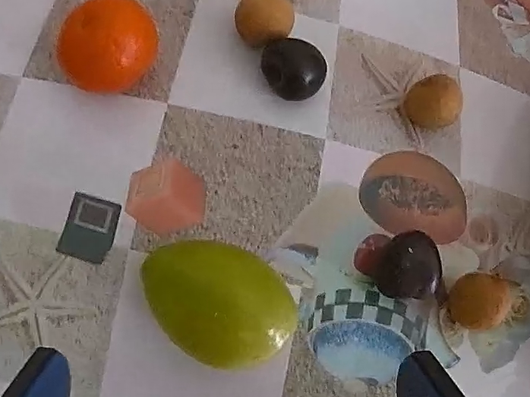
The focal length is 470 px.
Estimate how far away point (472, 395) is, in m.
0.17
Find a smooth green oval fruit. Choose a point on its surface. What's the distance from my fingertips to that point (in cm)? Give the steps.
Where the fingertips would meet: at (228, 344), depth ≈ 13.1 cm
Smooth green oval fruit: at (223, 307), depth ≈ 14.2 cm
Forward = object depth - fingertip depth = 14.2 - 13.1 = 1.1 cm
Right of the fingertips ≈ -0.2 cm
Down from the fingertips ≈ -0.9 cm
Distance = √(forward² + right² + down²) = √(1.1² + (-0.2)² + (-0.9)²) = 1.4 cm
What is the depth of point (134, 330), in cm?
16.7
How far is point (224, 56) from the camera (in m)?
0.19
